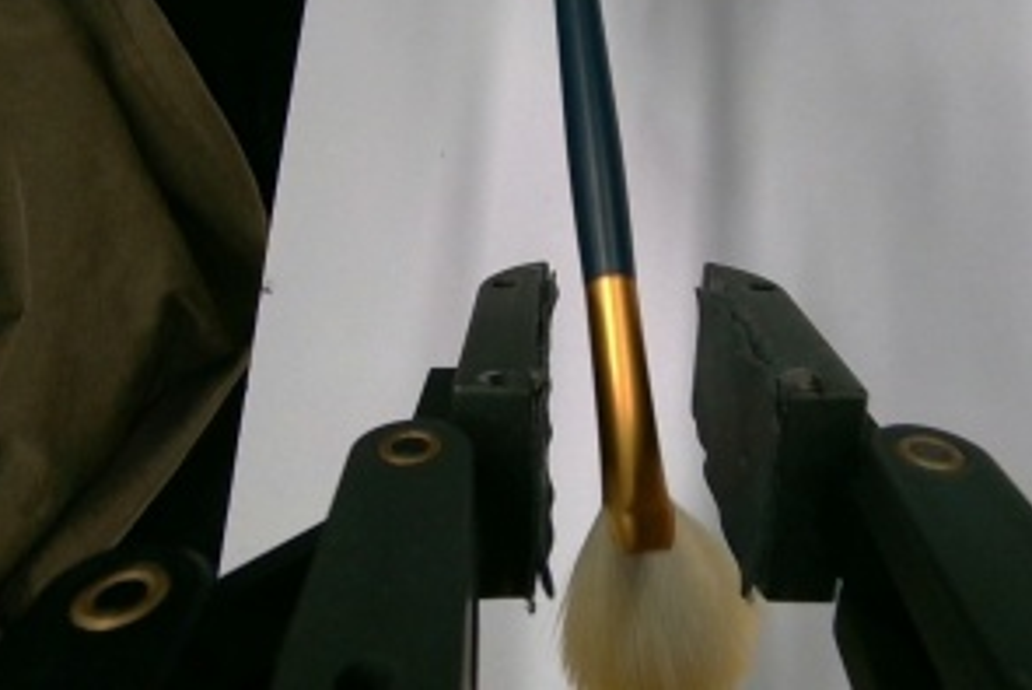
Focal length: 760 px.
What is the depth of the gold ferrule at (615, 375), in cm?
8.5
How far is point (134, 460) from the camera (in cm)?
28.3
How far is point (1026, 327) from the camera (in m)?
0.18
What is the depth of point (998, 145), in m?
0.20
